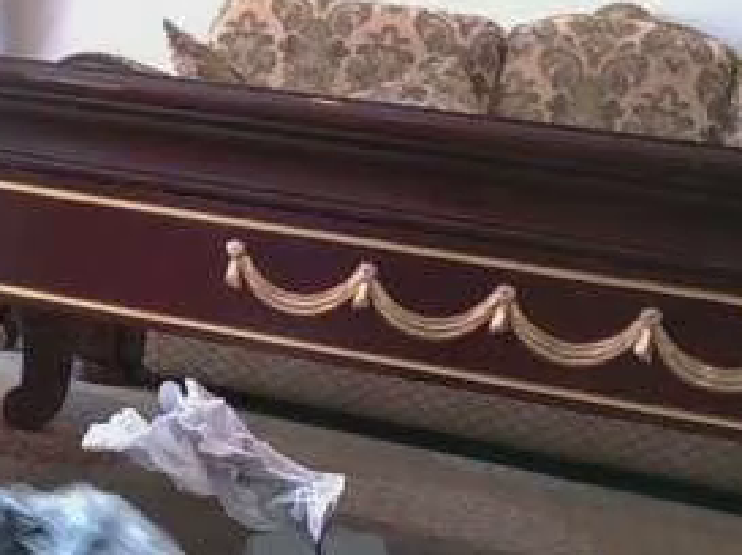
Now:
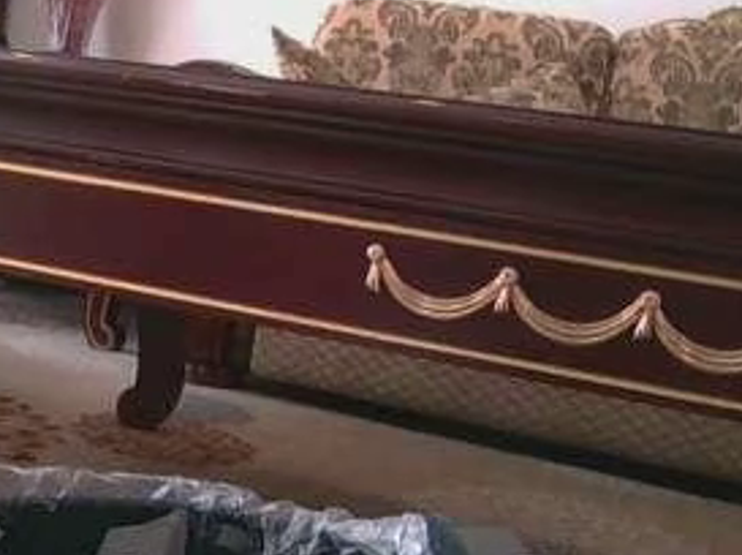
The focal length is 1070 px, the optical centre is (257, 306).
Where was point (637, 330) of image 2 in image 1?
[493, 324]
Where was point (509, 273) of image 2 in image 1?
[368, 269]
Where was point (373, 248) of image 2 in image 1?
[233, 245]
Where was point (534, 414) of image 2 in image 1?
[425, 406]
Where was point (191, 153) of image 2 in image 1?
[48, 148]
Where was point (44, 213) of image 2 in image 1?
out of view
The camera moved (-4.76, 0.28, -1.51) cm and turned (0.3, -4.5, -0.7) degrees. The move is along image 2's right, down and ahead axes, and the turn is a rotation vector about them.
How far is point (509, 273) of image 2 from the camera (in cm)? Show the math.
Same point in image 1: (368, 269)
Lens distortion: small
Corrected for the turn = (368, 269) rotated by (-0.3, 4.5, 0.7) degrees = (454, 276)
Parallax in x = 454 - 509 = -55 px
Pixels from centre = 454 - 257 = 197 px
Depth = (focal length * move right - pixels from centre * move ahead) / parallax = (1070 * (-4.76) - 197 * (-1.51)) / (-55) = (-5093.2 - (-297.47)) / (-55) = -4795.73 / (-55) = 87.2 cm
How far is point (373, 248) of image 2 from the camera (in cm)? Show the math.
Same point in image 1: (233, 245)
Lens distortion: small
Corrected for the turn = (233, 245) rotated by (-0.3, 4.5, 0.7) degrees = (318, 251)
Parallax in x = 318 - 373 = -55 px
Pixels from centre = 318 - 257 = 61 px
Depth = (focal length * move right - pixels from centre * move ahead) / parallax = (1070 * (-4.76) - 61 * (-1.51)) / (-55) = (-5093.2 - (-92.11)) / (-55) = -5001.09 / (-55) = 90.9 cm
